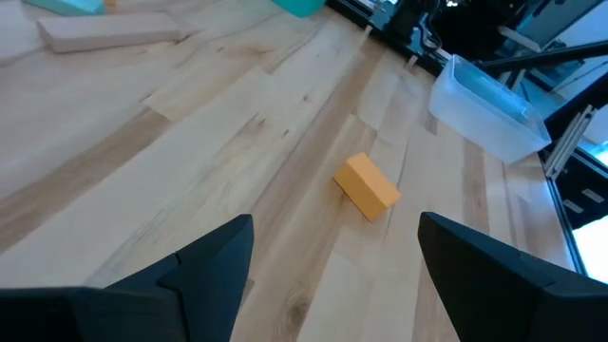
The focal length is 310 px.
Moving left or right — which one takes the gripper away from the small orange block at (372,193)? Left
In terms of the image's left and right, which way does the small orange block at (372,193) go to reach the pale wood block at (81,33)? Left
Toward the pale wood block at (81,33) in the image: is the small orange block at (372,193) moved up or down? Up
Suppose the gripper extends 20 cm forward. Do the fingertips end up beyond the point level with the small orange block at (372,193)? Yes
